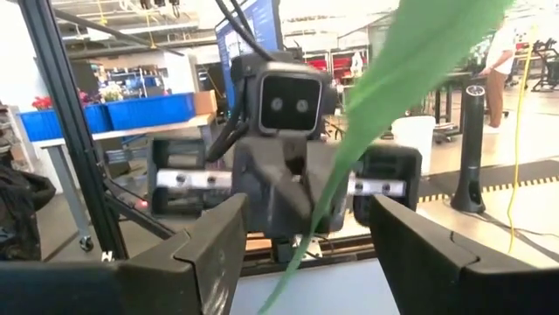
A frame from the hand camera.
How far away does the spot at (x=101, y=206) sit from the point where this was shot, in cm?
55.7 cm
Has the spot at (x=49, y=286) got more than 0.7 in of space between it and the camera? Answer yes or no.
yes
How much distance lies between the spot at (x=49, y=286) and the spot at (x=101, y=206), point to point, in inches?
24.6 in
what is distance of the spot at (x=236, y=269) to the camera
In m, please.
0.089 m
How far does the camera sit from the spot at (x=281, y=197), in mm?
145 mm
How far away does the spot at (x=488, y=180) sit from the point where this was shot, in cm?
289.9 cm
